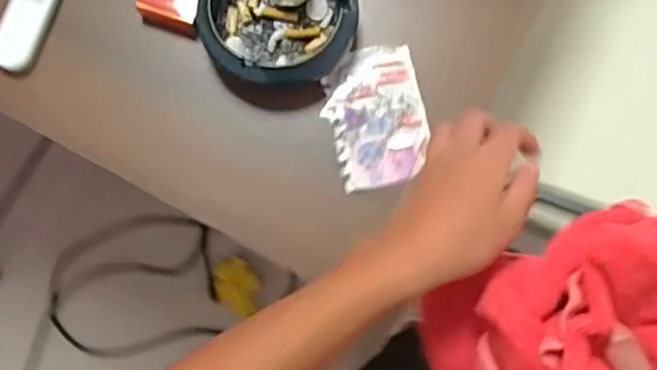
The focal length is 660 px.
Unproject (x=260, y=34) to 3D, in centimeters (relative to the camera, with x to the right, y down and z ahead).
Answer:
(-6.1, -13.7, 59.1)

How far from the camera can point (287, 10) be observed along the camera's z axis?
0.577 metres

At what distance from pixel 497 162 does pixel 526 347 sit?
4.68 inches

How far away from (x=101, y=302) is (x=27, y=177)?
0.915 ft

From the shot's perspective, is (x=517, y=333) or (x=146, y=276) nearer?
(x=517, y=333)

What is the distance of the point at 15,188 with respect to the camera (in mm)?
1197

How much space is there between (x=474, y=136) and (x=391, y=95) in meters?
0.141

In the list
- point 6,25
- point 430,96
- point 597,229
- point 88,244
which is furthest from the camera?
point 88,244

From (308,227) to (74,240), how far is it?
0.799m

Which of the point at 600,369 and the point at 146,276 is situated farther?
the point at 146,276

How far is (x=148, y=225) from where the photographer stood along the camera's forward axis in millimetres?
1298

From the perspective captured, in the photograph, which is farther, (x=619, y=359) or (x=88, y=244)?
(x=88, y=244)

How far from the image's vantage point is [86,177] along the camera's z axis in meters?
1.301

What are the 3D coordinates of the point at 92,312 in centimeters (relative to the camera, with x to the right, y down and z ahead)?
(-45.4, 24.2, 130.2)

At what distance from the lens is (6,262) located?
126.9 centimetres

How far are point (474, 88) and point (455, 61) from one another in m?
0.040

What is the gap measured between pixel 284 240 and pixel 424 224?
0.321 metres

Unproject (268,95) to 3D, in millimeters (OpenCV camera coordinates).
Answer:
(-54, -82, 595)

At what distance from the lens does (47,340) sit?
1286 mm

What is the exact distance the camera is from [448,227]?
40.1 centimetres

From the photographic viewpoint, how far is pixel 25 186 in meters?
1.214

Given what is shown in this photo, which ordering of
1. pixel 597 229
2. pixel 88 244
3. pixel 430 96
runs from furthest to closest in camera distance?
pixel 88 244
pixel 430 96
pixel 597 229

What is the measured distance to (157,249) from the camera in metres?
1.313
